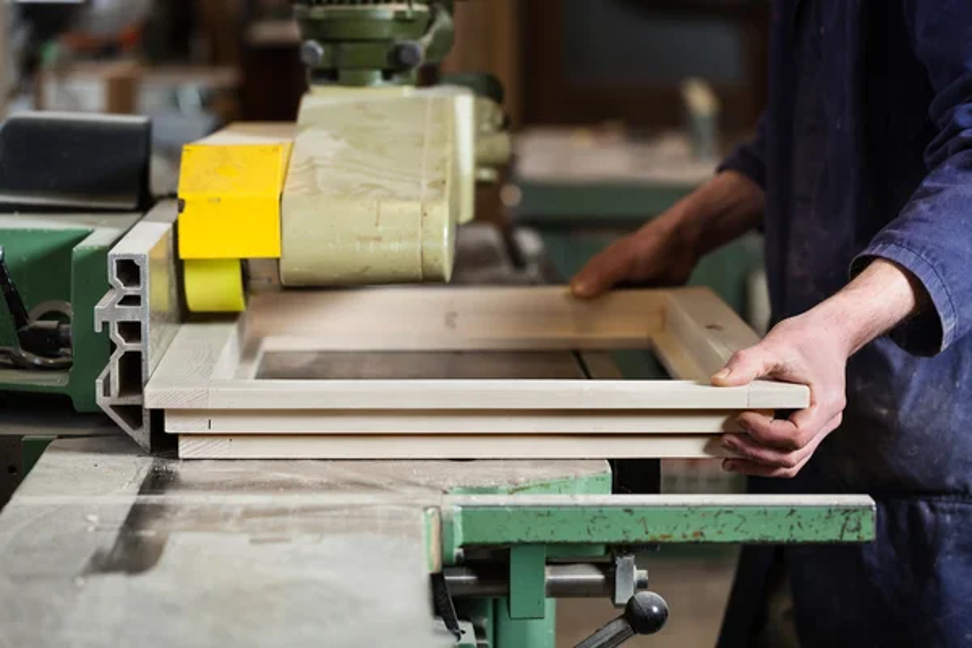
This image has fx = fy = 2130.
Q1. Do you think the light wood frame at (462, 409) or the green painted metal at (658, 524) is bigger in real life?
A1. light wood frame

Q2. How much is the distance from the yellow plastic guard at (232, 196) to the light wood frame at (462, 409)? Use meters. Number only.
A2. 0.24

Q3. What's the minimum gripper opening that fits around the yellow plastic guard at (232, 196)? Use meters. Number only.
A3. 0.09

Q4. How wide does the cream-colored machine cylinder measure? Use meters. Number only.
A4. 0.14

